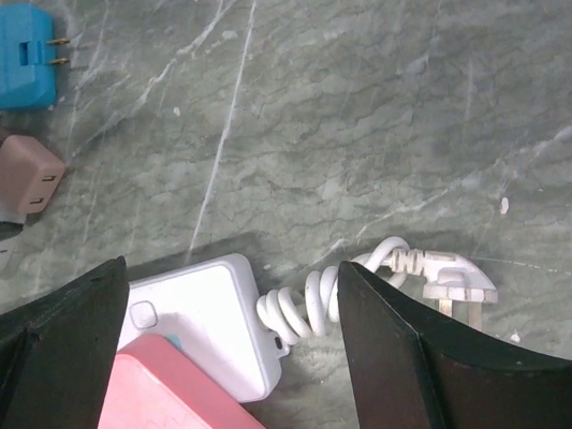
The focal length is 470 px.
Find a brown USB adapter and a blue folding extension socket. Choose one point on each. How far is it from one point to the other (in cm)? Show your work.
Brown USB adapter: at (19, 171), depth ≈ 29.0 cm
Blue folding extension socket: at (13, 43), depth ≈ 29.6 cm
Offset in the image plane ≈ 8.3 cm
Depth offset = 29.6 - 29.0 = 0.6 cm
Total distance = sqrt(offset in the image plane^2 + depth offset^2) = sqrt(8.3^2 + 0.6^2) = 8.3 cm
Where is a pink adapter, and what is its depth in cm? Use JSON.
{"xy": [177, 428], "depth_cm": 23.0}
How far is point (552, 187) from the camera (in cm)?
22.7
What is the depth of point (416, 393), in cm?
7.8
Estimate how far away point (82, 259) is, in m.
0.31
